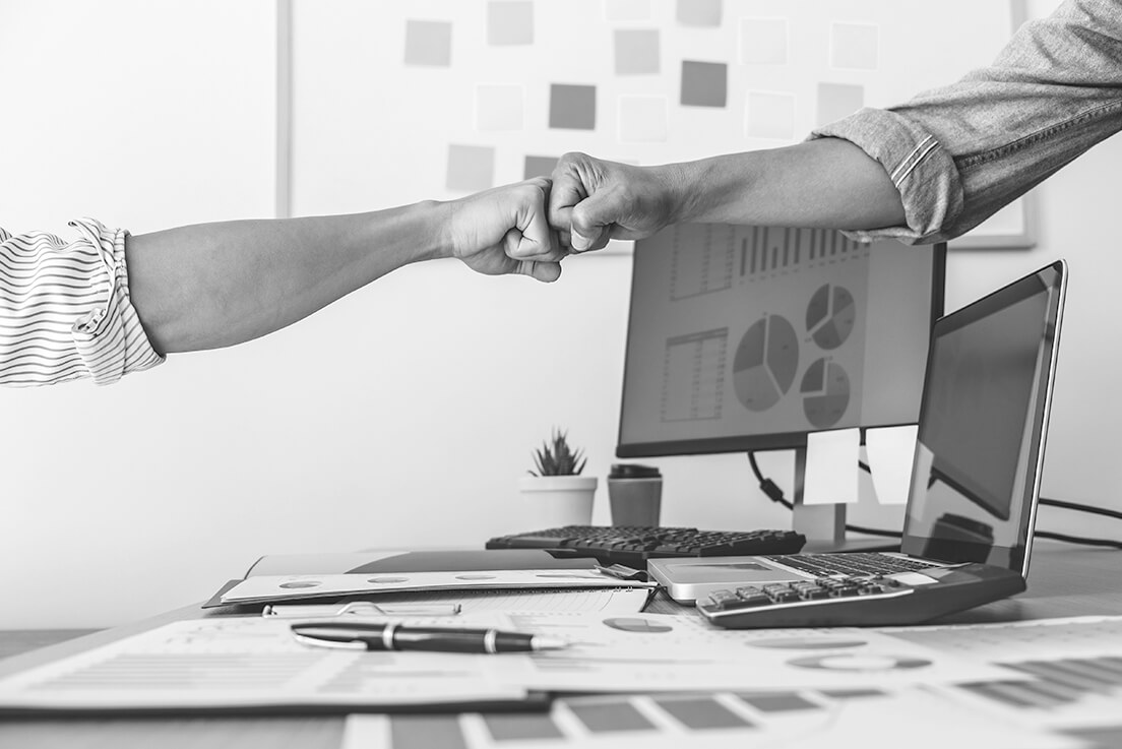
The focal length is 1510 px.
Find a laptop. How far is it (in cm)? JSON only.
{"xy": [948, 452], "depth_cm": 117.6}
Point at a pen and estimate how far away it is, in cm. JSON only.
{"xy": [418, 637], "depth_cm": 83.8}
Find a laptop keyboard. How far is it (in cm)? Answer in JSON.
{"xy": [850, 563], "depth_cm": 110.5}
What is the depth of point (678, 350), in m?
1.738
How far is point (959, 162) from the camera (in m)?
1.238
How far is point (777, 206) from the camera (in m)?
1.323
